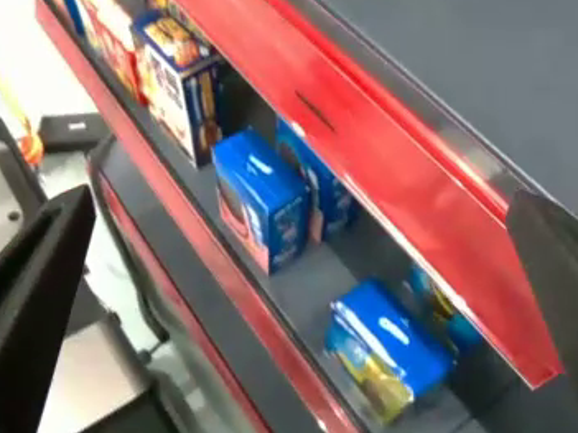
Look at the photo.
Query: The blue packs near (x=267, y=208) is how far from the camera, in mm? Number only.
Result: 500
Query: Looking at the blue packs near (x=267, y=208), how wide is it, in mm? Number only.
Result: 145
